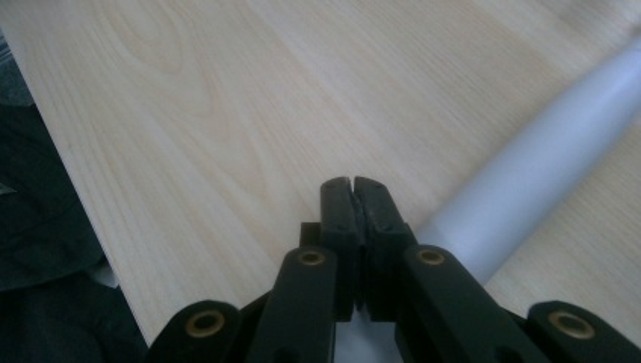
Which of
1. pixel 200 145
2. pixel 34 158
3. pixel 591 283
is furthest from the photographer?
pixel 34 158

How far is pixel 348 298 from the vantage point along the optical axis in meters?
0.077

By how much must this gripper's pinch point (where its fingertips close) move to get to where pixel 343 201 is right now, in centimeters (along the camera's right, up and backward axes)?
(-0.2, 0.3, 2.3)

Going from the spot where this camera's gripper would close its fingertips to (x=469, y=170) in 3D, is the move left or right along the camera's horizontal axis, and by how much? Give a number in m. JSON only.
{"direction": "right", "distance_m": 0.049}

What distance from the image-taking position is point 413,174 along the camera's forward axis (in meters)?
0.127

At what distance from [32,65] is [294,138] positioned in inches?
5.50

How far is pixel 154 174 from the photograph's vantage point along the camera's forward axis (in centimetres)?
13.7

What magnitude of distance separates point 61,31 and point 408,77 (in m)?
0.176

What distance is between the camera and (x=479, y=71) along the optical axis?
0.139m

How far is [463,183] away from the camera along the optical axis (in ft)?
0.408

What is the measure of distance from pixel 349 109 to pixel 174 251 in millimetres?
90

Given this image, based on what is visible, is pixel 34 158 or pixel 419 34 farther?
pixel 34 158

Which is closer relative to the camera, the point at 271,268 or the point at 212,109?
the point at 271,268

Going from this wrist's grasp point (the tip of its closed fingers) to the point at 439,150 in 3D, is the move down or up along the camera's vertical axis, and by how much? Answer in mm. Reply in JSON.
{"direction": "up", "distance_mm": 21}

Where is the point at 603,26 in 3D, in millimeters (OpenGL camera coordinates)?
(122, 67, -140)

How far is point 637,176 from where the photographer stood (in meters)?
0.120

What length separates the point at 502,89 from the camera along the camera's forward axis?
0.135 m

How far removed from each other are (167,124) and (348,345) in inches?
4.58

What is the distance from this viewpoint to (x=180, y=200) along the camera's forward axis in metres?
0.133

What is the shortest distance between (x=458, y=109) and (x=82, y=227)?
0.773ft

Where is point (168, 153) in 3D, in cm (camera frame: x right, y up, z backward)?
(-6.4, 1.2, -14.0)

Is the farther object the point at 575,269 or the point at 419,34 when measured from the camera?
the point at 419,34

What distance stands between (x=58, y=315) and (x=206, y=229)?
13.7 cm

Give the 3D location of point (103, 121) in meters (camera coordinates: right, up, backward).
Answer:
(-0.098, 0.028, -0.148)

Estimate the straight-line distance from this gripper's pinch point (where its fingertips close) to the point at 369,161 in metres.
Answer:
0.027

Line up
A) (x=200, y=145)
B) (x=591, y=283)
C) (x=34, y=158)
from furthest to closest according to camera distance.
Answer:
(x=34, y=158)
(x=200, y=145)
(x=591, y=283)

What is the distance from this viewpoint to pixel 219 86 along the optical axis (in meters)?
0.148
